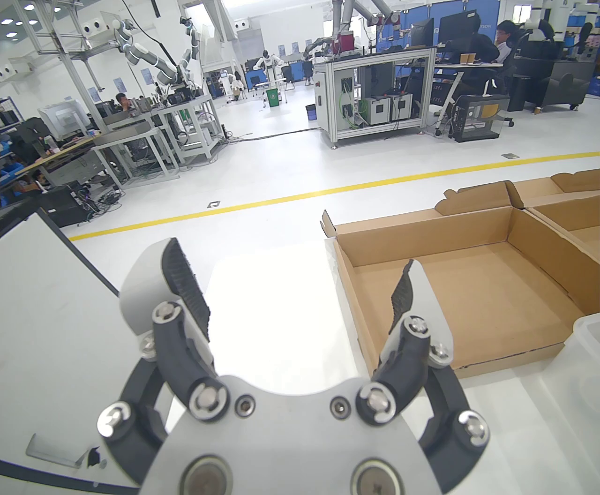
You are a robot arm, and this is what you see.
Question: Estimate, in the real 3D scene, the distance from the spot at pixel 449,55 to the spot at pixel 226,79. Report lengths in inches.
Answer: 221.4 inches

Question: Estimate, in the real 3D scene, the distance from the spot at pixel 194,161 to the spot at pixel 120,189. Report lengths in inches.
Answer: 44.5 inches

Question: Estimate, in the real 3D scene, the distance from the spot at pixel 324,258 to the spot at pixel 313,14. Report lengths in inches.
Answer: 246.1 inches

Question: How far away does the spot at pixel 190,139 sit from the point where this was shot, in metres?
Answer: 3.422 metres

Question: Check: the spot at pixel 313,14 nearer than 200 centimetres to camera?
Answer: no

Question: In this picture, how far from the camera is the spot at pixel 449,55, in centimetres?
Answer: 238.4 centimetres

